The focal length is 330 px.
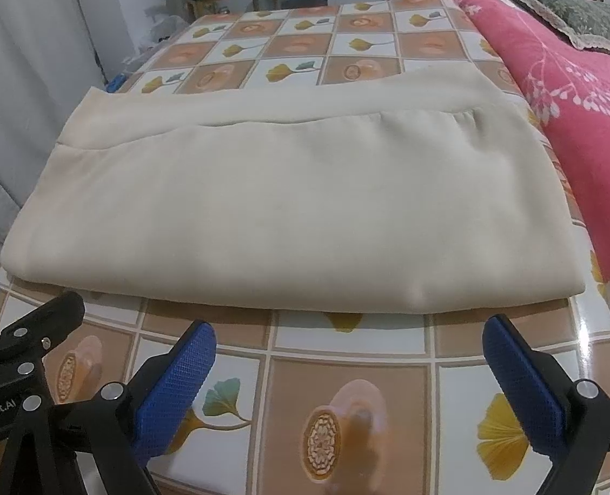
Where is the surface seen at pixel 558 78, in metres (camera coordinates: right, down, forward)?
(0.309, -0.209, 0.285)

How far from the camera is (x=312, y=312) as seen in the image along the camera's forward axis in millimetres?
211

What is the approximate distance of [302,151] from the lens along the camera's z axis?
9.03 inches

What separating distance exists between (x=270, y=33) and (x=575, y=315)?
57.8 centimetres

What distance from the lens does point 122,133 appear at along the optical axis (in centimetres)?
28.8

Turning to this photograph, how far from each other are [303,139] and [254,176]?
0.158ft

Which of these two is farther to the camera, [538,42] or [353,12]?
[353,12]

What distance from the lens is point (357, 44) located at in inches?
16.80

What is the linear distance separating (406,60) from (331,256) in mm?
345

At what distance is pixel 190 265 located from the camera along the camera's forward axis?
0.637 ft

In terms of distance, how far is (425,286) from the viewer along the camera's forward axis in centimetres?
17.9

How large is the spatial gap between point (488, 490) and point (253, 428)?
0.141 meters

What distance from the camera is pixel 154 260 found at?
0.654 ft

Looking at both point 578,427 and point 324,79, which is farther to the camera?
point 324,79

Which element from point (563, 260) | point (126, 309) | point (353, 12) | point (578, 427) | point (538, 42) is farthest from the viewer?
point (353, 12)

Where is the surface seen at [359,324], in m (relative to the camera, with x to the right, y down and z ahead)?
(0.033, 0.048, 0.203)

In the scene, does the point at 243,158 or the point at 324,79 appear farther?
the point at 324,79

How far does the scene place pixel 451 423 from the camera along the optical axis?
6.24 inches

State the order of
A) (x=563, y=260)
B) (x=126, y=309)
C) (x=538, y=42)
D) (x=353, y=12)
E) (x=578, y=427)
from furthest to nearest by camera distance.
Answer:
(x=353, y=12) → (x=538, y=42) → (x=126, y=309) → (x=563, y=260) → (x=578, y=427)

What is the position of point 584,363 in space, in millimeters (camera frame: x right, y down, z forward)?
(171, 78, 145)

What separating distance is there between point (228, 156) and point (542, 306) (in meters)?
0.238

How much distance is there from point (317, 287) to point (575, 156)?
275 mm

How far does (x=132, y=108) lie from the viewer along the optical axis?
0.308 m
